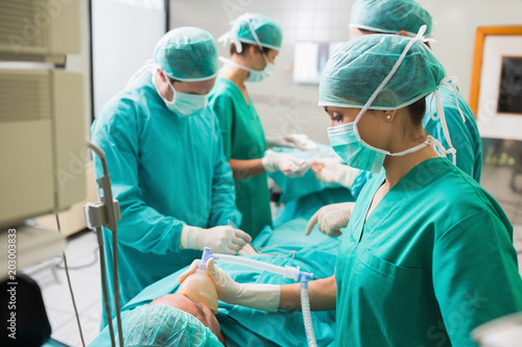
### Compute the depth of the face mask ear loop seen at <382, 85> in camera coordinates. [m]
about 1.15 m

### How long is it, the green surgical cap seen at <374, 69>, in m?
about 0.23 m

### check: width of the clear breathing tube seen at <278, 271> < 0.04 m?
yes

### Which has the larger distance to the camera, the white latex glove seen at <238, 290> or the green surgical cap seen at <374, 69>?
the white latex glove

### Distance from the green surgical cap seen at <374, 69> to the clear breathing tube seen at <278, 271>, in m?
about 0.54 m

